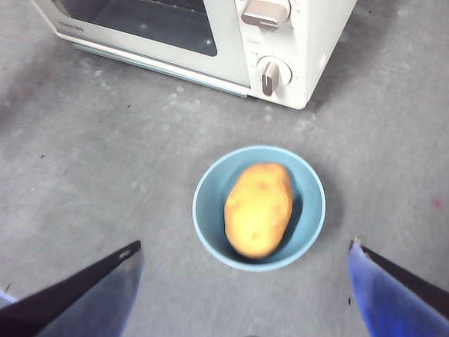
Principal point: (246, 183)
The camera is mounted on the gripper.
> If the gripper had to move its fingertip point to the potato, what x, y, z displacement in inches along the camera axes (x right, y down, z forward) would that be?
(0.5, -0.4, 7.1)
